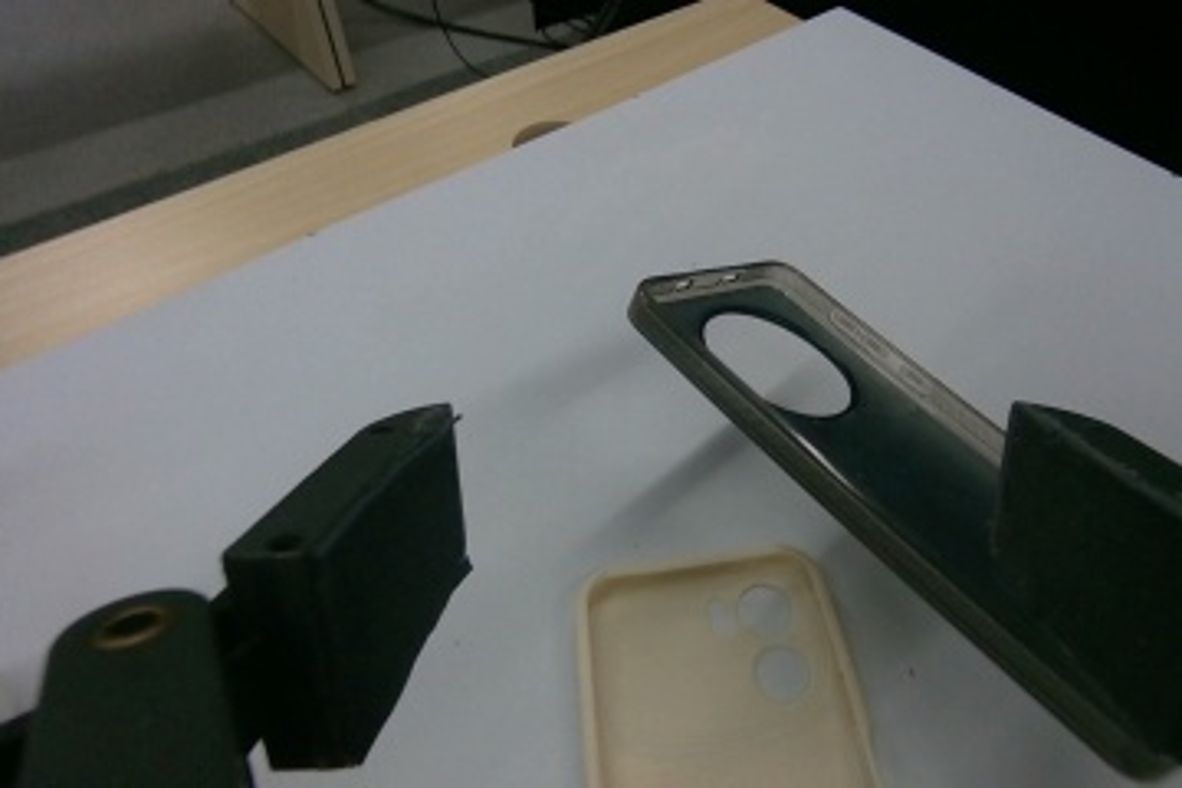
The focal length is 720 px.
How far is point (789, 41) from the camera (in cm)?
46.5
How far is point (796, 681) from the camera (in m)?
0.225
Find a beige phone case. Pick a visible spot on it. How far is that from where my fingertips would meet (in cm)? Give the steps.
Where the fingertips would meet: at (733, 442), depth ≈ 11.4 cm
Beige phone case: at (717, 681), depth ≈ 22.4 cm
Forward = object depth - fingertip depth = 22.4 - 11.4 = 11.0 cm
Right of the fingertips ≈ 0.4 cm
Down from the fingertips ≈ 8.3 cm
Total distance = √(forward² + right² + down²) = √(11.0² + 0.4² + 8.3²) = 13.8 cm
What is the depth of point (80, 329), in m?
0.314
